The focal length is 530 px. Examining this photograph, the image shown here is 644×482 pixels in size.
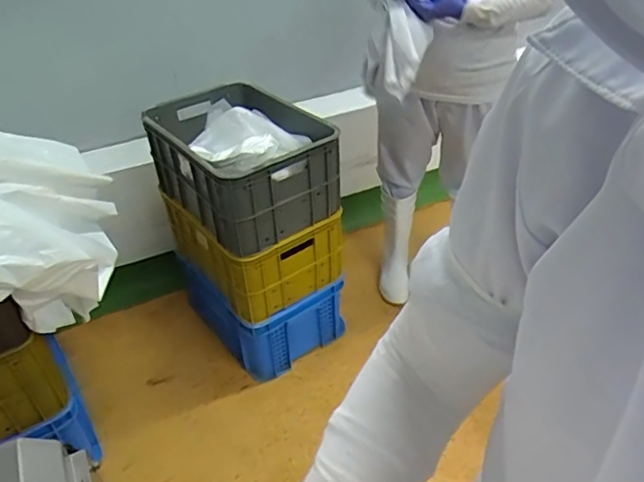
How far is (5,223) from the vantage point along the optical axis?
101.1 cm

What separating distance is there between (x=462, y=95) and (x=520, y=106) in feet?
3.887

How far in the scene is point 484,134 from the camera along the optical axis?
29.7cm

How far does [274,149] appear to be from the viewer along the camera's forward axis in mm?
1229

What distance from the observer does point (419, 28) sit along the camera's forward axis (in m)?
1.211

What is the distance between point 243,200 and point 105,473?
2.704ft

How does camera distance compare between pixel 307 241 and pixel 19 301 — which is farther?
pixel 307 241

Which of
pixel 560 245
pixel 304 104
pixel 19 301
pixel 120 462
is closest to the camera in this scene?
pixel 560 245

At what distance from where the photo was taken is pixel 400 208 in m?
1.839

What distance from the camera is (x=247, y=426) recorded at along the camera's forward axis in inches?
58.85

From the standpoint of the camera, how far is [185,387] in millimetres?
1613

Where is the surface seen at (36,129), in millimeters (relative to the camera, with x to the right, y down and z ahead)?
(-812, -317, 1501)

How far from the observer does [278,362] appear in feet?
5.311

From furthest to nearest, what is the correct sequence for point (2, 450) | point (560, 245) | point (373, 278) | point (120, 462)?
point (373, 278) → point (120, 462) → point (2, 450) → point (560, 245)

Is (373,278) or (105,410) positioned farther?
(373,278)

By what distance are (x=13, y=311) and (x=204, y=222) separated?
0.519 meters

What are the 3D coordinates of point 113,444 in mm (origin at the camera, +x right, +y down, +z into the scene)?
(-580, 567, 1469)

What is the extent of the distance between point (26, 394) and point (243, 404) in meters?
0.581

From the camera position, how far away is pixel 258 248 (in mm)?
1352

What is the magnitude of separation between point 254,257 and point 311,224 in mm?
179

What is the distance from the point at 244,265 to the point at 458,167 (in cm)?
76.9

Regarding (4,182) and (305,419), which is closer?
(4,182)

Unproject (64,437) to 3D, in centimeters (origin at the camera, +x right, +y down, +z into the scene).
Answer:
(-63.6, 48.5, 130.3)
